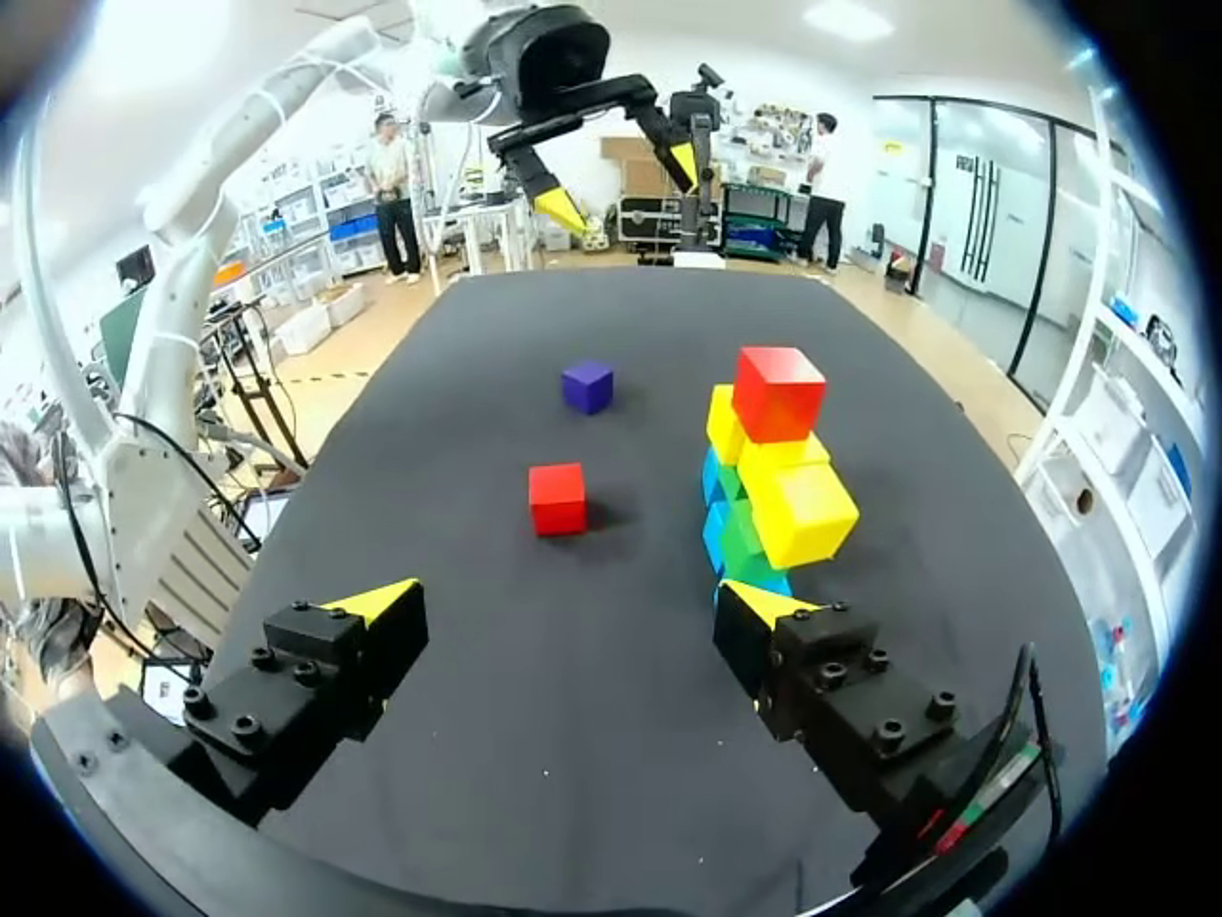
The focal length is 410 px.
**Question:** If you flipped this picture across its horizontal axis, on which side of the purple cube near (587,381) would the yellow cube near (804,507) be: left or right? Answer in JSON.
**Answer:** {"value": "right"}

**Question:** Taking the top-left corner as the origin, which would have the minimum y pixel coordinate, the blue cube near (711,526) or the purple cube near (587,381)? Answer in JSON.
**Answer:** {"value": "the purple cube"}

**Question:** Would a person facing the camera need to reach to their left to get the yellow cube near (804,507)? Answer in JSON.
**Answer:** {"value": "yes"}

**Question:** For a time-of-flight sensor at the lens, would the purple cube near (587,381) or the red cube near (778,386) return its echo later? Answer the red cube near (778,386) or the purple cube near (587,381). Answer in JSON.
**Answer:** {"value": "the purple cube"}

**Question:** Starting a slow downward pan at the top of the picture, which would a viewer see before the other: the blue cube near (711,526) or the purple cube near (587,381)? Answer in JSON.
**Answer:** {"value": "the purple cube"}

